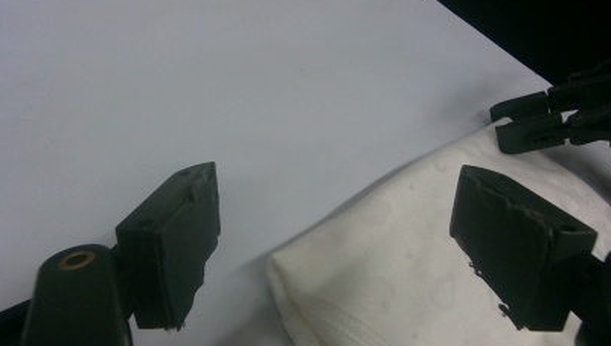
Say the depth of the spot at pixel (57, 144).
Close to 14.4 centimetres.
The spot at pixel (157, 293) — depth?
Maybe 6.0 centimetres.
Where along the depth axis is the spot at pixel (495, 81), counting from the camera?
Depth: 33.4 centimetres.
